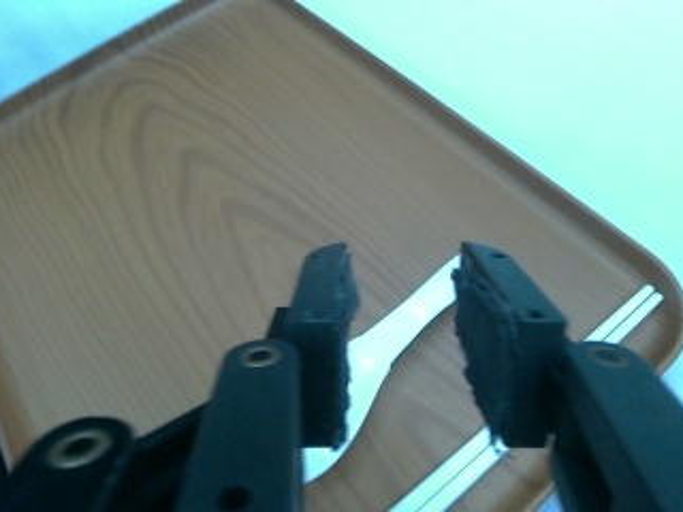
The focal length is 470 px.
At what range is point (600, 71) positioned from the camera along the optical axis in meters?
0.265

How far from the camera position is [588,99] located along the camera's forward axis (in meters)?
0.256

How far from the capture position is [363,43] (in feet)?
1.011

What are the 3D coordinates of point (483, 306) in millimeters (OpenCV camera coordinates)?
(26, 9, 84)

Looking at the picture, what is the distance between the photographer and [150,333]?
0.227m

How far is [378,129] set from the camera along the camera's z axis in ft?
0.872

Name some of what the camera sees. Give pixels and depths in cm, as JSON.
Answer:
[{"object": "spoon handle", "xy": [415, 314], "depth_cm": 19.5}, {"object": "tray", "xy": [156, 193], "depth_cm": 27.0}]

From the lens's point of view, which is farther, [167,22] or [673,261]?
[167,22]

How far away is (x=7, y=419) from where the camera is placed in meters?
0.217

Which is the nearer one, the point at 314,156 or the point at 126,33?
the point at 314,156

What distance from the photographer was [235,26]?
33.6cm

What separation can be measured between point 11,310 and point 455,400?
0.749ft

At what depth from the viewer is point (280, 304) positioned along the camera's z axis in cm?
22.2

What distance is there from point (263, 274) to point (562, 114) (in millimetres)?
187

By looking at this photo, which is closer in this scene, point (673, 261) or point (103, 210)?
point (673, 261)

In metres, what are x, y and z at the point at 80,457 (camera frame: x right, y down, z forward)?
(-0.031, 0.024, 0.056)

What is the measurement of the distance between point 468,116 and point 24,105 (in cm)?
29.7

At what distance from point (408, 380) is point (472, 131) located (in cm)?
13.7
